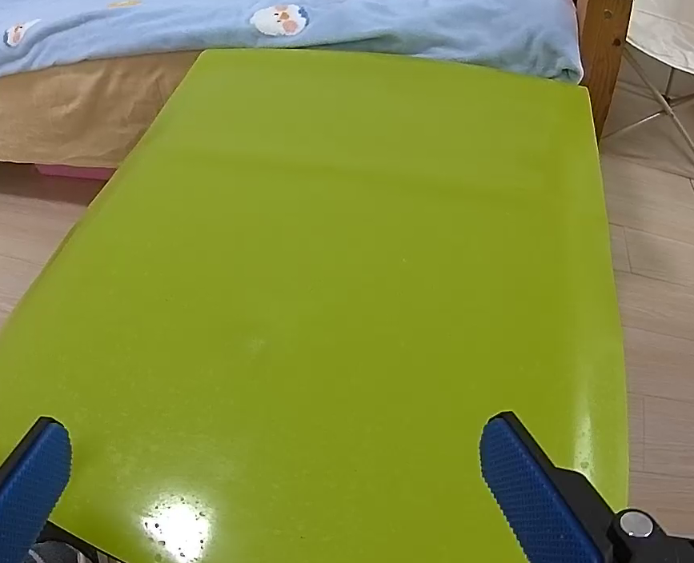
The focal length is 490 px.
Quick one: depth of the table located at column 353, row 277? 0.343 meters
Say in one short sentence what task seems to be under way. No clear task can be made out, as the open gripper is just held over an empty green surface.
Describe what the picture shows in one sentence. Two blue-padded gripper fingers reach over a bare, glossy green surface beside a bed with a light blue patterned cover, on a pale wood-look floor.
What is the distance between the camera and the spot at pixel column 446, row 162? 0.428 meters
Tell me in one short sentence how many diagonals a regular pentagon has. A regular pentagon has five diagonals.
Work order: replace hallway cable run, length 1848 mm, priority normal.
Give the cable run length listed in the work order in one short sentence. The cable run length is listed as 1848 mm.
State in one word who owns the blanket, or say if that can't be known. Unknown
